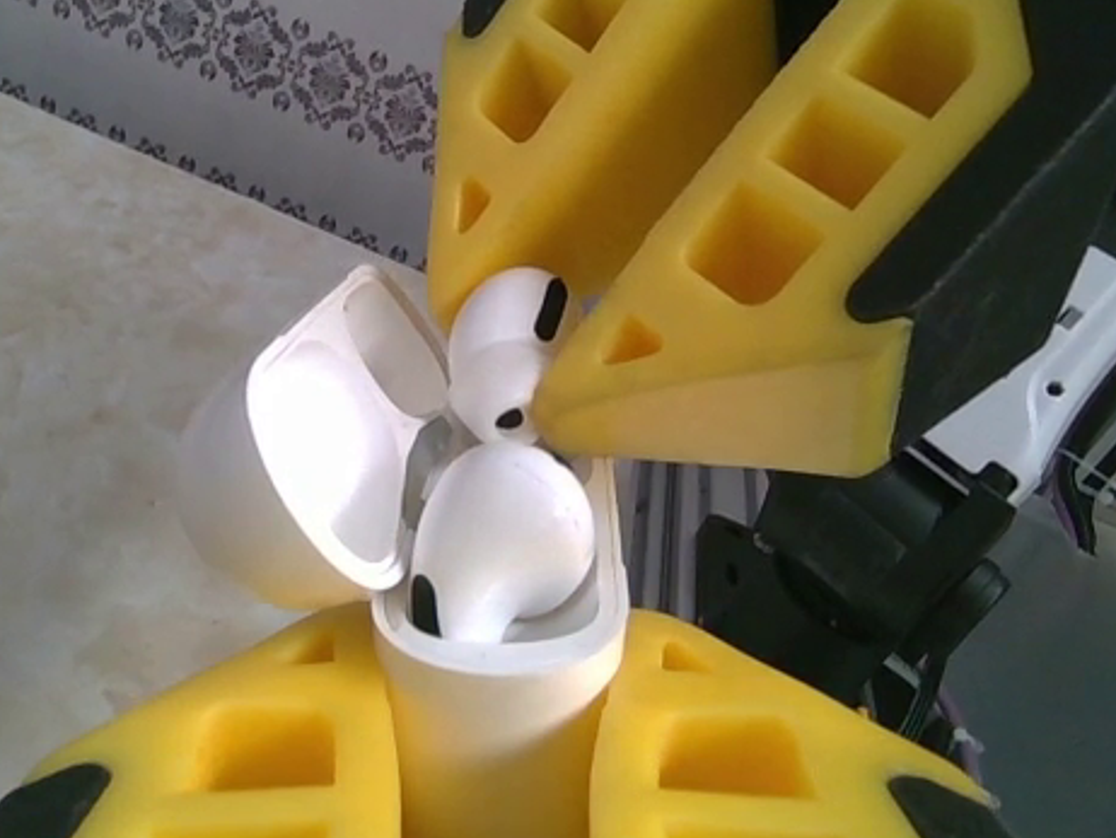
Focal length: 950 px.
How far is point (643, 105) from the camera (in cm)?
11.0
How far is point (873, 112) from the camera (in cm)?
8.7
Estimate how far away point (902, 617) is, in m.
0.341
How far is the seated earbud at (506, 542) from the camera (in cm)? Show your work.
Physical size ≈ 1.5 cm
Opposite edges: (416, 542), (593, 542)
Apparent size = 593 - 416 = 177 px
Depth = focal length * physical size / apparent size = 950 * 1.5 / 177 = 8.1 cm
